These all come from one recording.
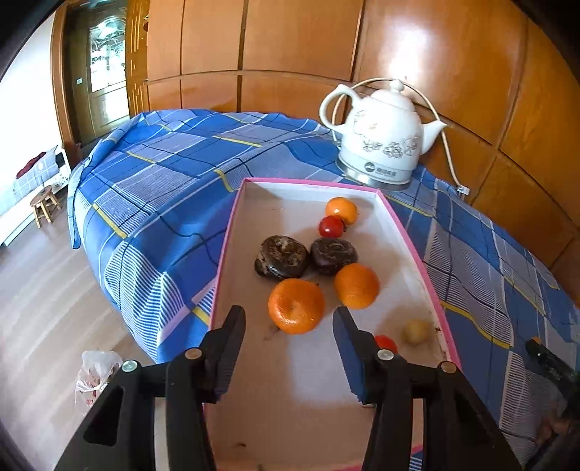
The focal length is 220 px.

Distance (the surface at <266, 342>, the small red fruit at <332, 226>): 0.136 m.
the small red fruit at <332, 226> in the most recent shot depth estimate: 0.233 m.
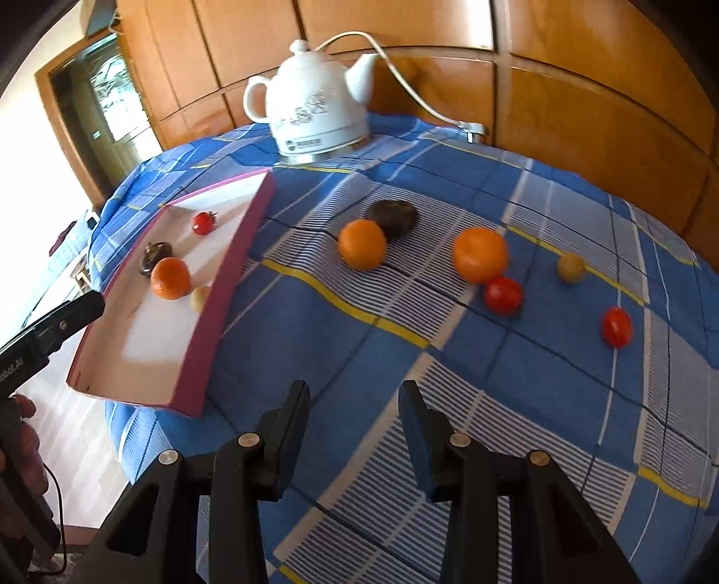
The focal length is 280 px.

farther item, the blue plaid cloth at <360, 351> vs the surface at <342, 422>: The blue plaid cloth at <360, 351>.
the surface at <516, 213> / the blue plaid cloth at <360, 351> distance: 0.212 m.
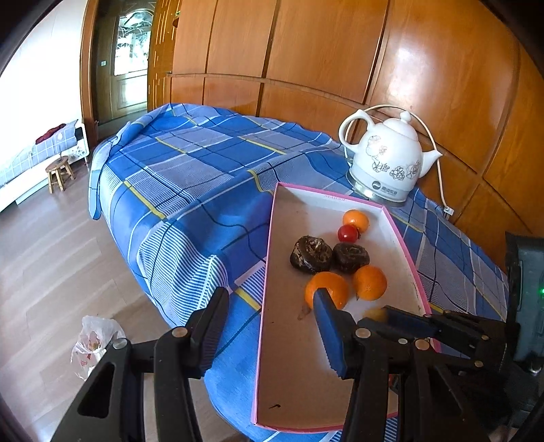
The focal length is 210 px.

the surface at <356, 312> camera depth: 0.197 m.
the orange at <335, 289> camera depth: 0.174 m.
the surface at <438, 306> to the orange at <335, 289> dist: 0.189 m.
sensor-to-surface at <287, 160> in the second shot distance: 0.368 m.
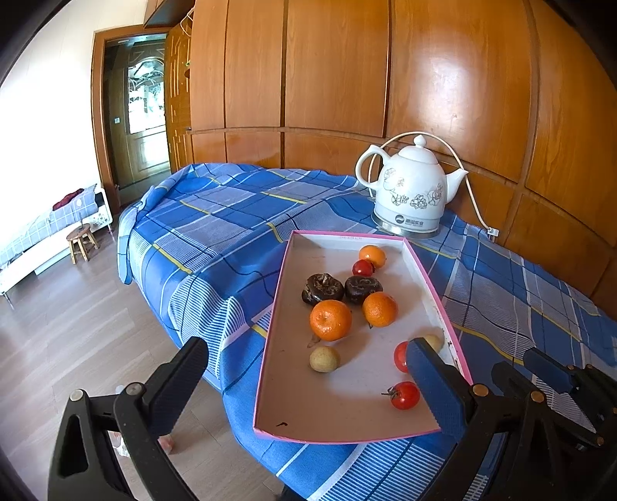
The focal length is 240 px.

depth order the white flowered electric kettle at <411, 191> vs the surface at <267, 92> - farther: The surface at <267, 92>.
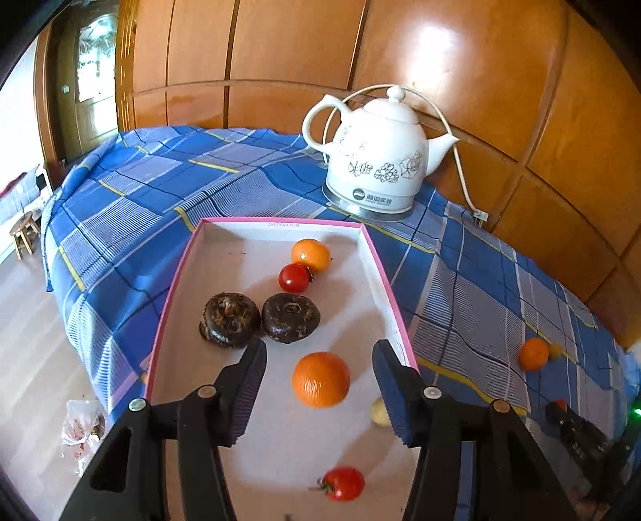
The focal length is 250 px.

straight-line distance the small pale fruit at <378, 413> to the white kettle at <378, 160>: 0.285 m.
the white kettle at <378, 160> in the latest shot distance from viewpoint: 0.287 m.
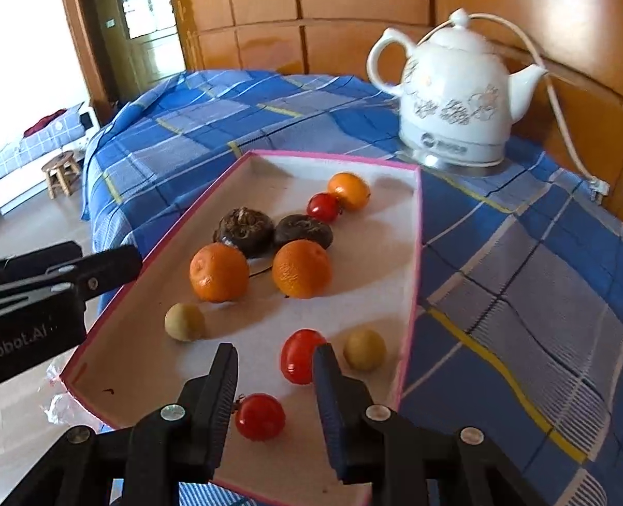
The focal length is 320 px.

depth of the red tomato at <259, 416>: 0.137 m.
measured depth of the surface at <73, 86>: 1.724 m.
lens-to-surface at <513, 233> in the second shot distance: 0.215 m.
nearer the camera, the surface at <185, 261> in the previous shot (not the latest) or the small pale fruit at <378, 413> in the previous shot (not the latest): The small pale fruit at <378, 413> in the previous shot (not the latest).
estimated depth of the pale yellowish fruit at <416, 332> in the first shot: 0.155 m.
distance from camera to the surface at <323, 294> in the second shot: 0.195 m.
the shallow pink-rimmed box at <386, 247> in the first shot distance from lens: 0.246 m.
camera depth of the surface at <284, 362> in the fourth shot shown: 0.214 m.
